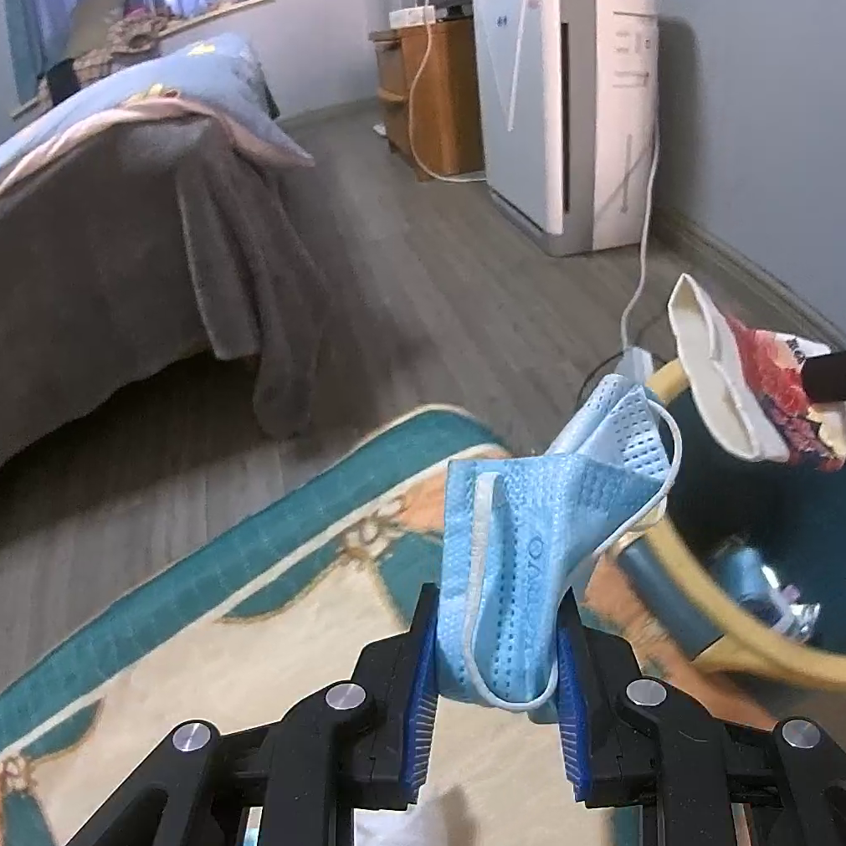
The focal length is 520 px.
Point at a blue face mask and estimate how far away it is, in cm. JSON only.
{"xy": [528, 527], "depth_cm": 10.4}
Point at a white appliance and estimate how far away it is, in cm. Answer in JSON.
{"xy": [565, 40], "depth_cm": 64.6}
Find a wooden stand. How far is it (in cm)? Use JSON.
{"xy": [448, 142], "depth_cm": 130.1}
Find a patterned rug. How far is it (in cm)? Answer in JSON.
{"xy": [268, 614], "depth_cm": 27.1}
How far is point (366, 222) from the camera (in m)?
1.18
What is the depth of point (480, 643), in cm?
9.7
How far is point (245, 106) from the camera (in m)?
0.49
